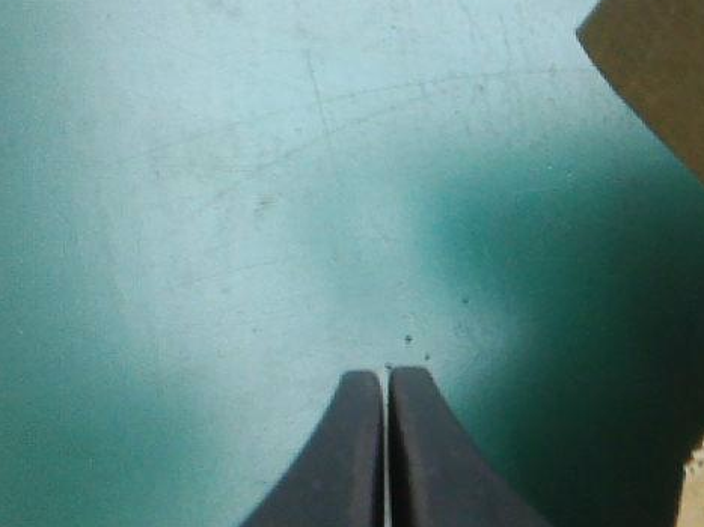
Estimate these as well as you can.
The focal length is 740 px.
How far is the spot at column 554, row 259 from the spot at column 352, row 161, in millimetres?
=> My estimate is 100 millimetres.
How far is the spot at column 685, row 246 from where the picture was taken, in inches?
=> It's 13.7 inches away.
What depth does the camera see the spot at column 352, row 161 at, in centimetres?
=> 30.4 centimetres, roughly.
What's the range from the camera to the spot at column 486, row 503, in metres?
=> It's 0.079 metres away.
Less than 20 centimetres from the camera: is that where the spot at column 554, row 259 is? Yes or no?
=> no
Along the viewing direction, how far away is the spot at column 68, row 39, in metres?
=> About 0.278 metres from the camera.
